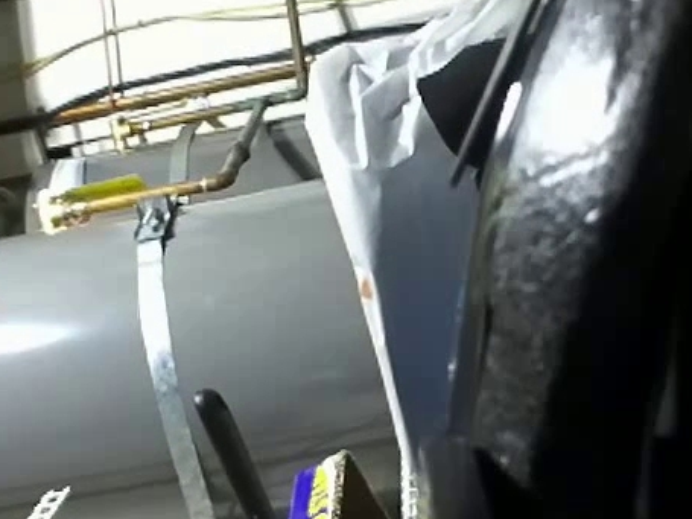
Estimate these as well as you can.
Need the farther of the point at 376,251 and the point at 61,413 from the camera. -> I think the point at 61,413.
How far is the point at 145,405 from the point at 84,480? -> 0.16 meters or so.
Distance of the point at 84,480 from the lens? -> Around 1.69 meters.
Estimate how far from the lens the point at 88,516 is. -> That's 1.72 meters.
Check: the point at 203,464 nearer than 3 meters to camera? True or false? -> true
Estimate the real-world distance between the point at 203,464 and the point at 88,516. -> It's about 0.23 meters.
What depth would a depth sensor at the camera report for the point at 145,405? -> 1.66 meters or so.
At what distance from the camera does the point at 140,404 appear? -> The depth is 1.66 meters.
